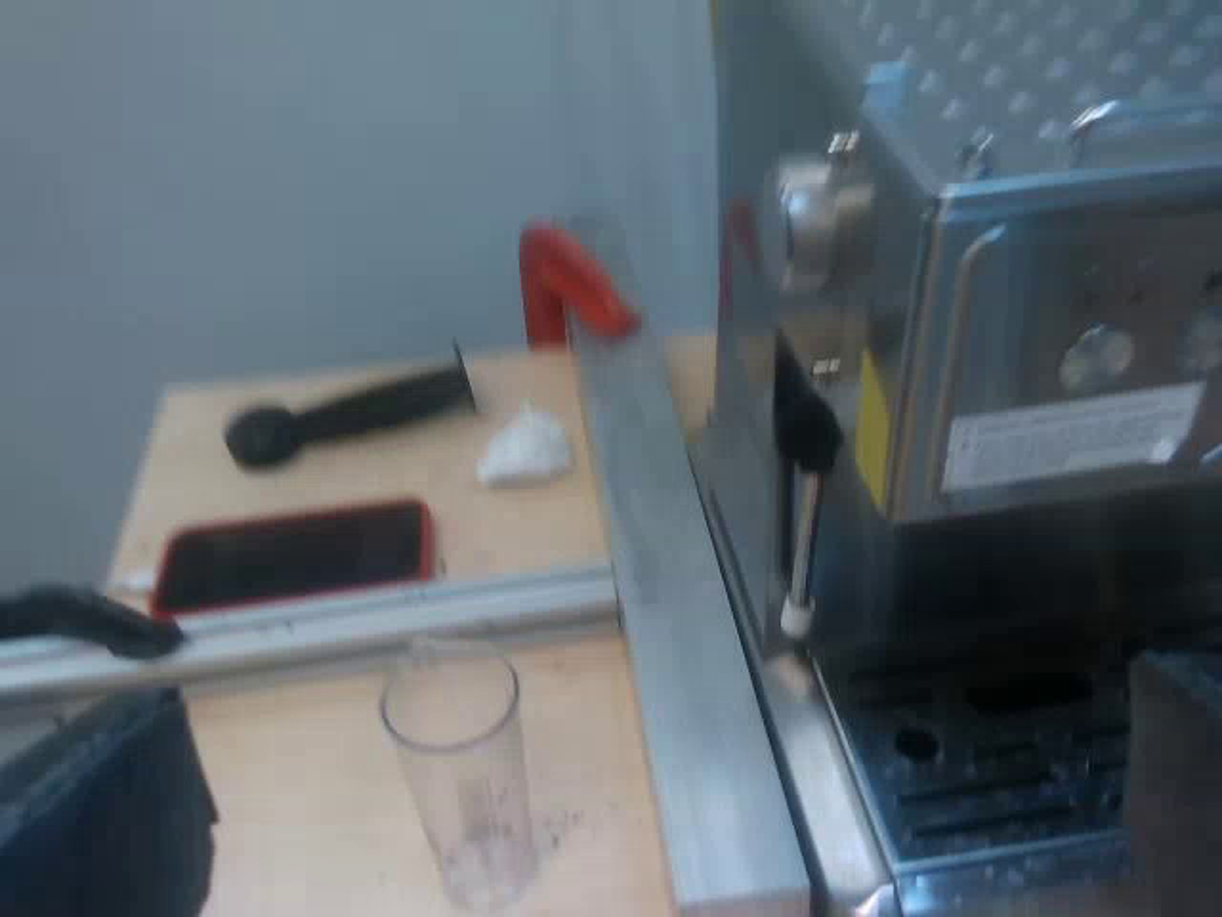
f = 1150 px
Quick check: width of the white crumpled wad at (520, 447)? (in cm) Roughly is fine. 5 cm
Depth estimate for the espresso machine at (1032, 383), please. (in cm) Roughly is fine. 30 cm
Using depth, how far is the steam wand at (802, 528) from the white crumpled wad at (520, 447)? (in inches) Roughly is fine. 10 in
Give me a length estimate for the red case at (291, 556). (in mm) 147 mm
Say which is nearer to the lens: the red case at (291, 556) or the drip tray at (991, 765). the drip tray
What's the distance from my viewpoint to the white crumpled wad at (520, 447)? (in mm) 689 mm
